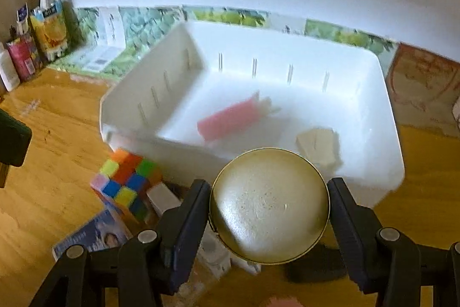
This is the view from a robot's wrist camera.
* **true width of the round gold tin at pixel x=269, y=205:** 52 mm
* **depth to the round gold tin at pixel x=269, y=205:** 104 mm
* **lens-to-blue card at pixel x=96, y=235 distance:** 186 mm
